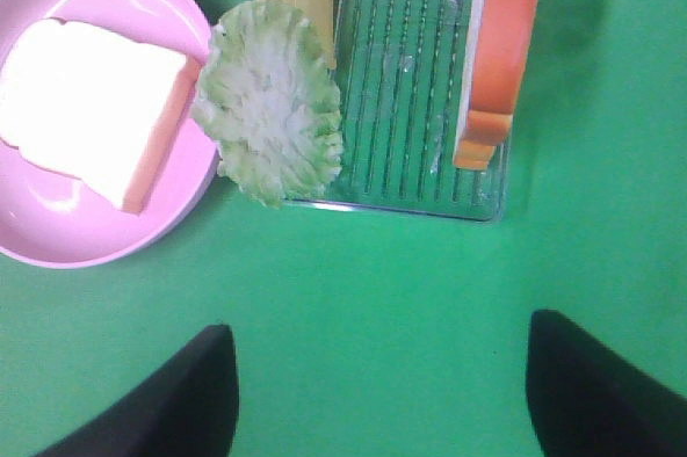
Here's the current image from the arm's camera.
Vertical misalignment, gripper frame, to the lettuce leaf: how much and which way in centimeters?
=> Just 1.6 centimeters up.
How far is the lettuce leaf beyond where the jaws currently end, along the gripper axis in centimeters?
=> 20.3 centimeters in the pointing direction.
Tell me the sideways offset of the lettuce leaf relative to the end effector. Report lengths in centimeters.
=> About 4.9 centimeters to the left, I think.
